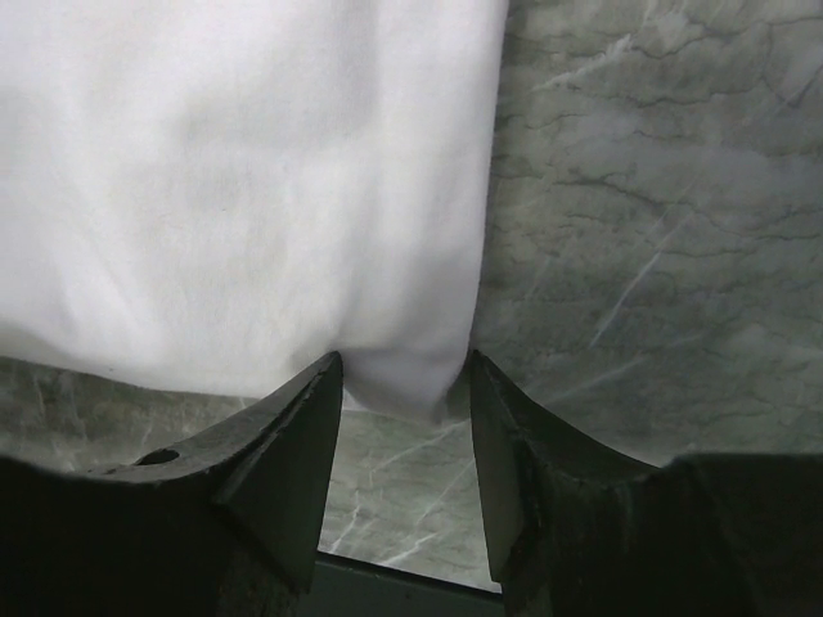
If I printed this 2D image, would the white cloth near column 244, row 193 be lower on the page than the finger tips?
No.
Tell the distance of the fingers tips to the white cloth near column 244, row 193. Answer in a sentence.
Measured at the fingertips, my distance to the white cloth near column 244, row 193 is 2.6 inches.
